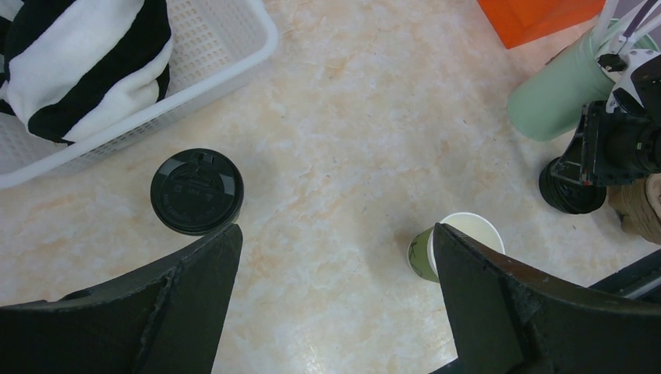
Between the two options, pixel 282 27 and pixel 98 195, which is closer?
pixel 98 195

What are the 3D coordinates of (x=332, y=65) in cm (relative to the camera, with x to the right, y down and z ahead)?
(-0.6, -19.1, 52.7)

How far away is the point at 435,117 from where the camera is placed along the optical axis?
1.746 feet

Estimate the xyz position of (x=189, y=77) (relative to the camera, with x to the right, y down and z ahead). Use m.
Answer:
(-0.209, -0.157, 0.479)

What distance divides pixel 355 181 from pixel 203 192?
0.221 metres

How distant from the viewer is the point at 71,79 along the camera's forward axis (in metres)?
0.338

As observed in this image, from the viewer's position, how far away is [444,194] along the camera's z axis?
50.2 centimetres

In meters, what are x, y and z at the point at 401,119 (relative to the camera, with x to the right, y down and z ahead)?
(0.102, -0.105, 0.522)

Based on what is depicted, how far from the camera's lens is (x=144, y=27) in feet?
1.226

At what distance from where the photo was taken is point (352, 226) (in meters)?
0.468

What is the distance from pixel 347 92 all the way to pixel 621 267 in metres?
0.506

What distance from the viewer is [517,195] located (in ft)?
1.709

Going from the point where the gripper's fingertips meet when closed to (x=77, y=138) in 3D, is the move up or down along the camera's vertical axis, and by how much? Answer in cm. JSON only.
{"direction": "up", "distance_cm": 6.8}

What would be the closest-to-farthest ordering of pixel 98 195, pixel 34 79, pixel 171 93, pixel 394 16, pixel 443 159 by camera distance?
pixel 34 79
pixel 98 195
pixel 171 93
pixel 443 159
pixel 394 16

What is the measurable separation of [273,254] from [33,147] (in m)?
0.321

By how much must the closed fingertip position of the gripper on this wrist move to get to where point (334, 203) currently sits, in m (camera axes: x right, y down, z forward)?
(-0.003, 0.004, 0.323)

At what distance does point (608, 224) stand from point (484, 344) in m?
0.587

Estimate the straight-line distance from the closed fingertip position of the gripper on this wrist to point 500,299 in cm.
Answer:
7.6

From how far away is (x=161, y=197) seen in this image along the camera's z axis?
1.070 ft

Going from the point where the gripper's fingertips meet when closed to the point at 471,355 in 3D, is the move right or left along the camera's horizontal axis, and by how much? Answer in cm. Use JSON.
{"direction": "right", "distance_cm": 4.3}

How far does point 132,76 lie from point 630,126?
549 mm

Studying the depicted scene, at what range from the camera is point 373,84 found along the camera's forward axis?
530 mm

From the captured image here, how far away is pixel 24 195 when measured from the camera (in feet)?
1.355

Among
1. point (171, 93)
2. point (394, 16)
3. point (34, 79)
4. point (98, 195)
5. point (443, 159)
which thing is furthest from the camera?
point (394, 16)

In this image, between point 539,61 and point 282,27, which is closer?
point 282,27

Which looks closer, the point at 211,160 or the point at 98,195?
the point at 211,160

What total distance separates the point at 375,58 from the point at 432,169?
0.202m
